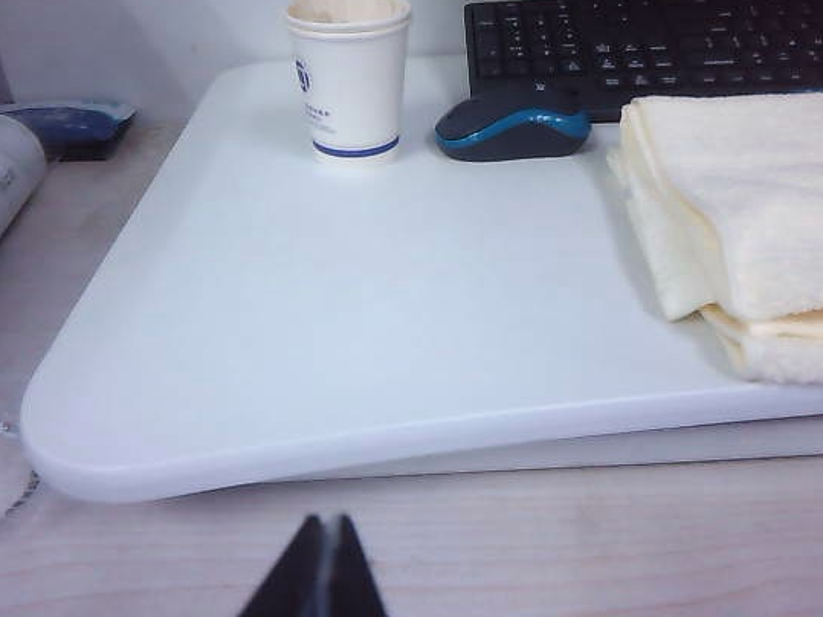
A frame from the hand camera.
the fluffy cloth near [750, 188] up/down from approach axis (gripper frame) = 5.1 centimetres down.
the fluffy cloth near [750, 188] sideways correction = 16.9 centimetres to the right.
